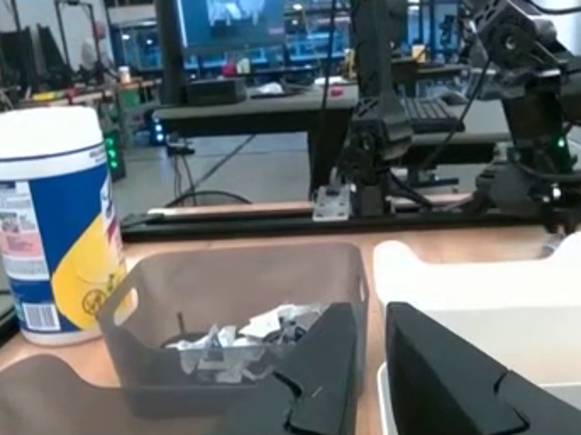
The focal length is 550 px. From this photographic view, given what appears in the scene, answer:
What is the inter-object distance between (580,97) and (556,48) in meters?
0.057

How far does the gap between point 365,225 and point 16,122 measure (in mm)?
448

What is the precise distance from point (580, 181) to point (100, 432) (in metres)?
0.521

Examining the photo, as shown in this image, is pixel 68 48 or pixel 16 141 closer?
pixel 16 141

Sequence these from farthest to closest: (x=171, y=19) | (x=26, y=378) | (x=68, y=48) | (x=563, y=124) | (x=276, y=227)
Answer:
(x=68, y=48)
(x=171, y=19)
(x=276, y=227)
(x=563, y=124)
(x=26, y=378)

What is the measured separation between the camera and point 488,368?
0.073 metres

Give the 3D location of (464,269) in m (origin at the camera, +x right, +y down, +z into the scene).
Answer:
(0.156, 0.047, 0.483)

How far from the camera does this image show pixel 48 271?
491 mm

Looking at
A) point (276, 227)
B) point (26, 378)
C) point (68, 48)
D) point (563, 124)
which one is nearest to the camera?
point (26, 378)

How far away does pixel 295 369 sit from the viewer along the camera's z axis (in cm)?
7.5

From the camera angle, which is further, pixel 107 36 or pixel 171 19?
pixel 107 36

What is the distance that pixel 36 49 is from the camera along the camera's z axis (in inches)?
186.58

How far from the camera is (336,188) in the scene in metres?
0.843

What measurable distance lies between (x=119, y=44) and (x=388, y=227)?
16.580 feet

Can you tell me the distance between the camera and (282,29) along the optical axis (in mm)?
1611

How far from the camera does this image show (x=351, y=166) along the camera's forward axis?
0.759 metres

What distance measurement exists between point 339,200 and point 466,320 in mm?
466

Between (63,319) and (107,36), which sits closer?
(63,319)

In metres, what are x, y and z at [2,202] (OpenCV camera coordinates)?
(-0.243, -0.013, 0.473)

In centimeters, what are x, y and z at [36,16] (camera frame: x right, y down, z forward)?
(-230.2, -183.1, 508.5)

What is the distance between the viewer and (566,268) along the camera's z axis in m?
0.468

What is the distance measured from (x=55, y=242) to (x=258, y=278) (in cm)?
17.8

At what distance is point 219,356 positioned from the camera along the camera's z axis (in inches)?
14.53
